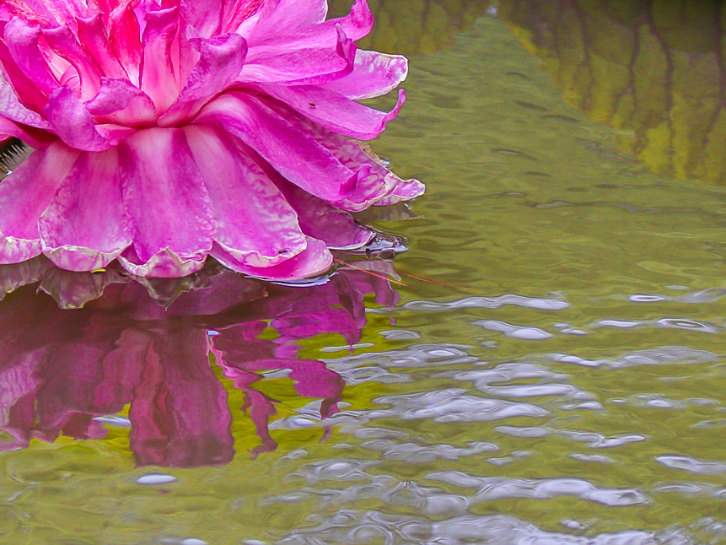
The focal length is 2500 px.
the pink water lily flower depth estimate: 40.1 inches
point [472, 8] vs the pink petal at pixel [307, 153] farther: point [472, 8]
the pink water lily flower at pixel [153, 110] → the pink petal at pixel [307, 153] length: 2.7 inches
